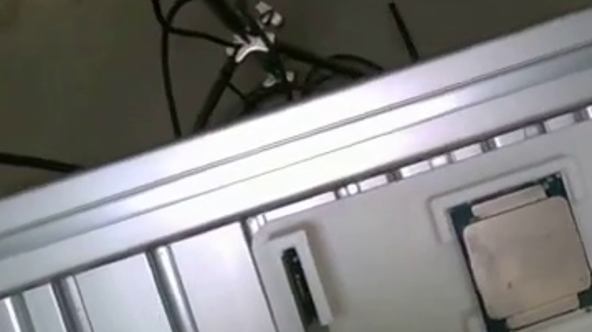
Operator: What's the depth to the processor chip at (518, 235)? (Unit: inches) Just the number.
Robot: 9.6
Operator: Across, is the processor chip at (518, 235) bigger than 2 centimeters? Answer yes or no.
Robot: yes
